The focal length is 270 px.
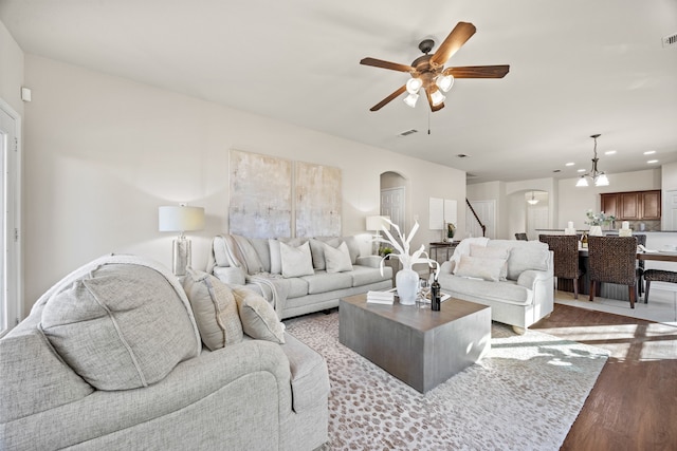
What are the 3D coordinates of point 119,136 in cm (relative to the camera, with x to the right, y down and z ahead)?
(-243, -98, 301)

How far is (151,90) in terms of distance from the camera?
3215 mm

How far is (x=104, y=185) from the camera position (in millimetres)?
2932

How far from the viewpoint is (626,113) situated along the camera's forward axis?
3.72m

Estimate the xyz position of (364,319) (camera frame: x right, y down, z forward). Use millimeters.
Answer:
(221, 803, 2322)

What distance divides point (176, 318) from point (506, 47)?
10.4ft

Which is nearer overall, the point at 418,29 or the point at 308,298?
the point at 418,29

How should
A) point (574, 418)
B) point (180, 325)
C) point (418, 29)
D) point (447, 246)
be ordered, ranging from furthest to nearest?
1. point (447, 246)
2. point (418, 29)
3. point (574, 418)
4. point (180, 325)

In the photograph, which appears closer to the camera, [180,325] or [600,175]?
[180,325]

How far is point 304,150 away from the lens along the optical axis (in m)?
4.50

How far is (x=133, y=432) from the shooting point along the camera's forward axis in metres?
0.84

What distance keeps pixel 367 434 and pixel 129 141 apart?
3.64 m

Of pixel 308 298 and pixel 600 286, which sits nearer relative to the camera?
pixel 308 298

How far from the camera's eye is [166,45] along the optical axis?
8.12 ft

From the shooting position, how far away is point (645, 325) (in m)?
3.05

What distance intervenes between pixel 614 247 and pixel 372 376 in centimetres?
408

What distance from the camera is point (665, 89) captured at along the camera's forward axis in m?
3.06

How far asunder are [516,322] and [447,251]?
13.8 feet

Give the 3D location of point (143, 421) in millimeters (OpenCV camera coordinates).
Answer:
(-619, 624, 863)

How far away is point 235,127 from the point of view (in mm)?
3814

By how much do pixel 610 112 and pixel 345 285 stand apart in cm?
428

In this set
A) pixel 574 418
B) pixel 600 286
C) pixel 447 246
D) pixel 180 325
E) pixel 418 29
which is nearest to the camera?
pixel 180 325

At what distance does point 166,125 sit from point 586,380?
4763 millimetres
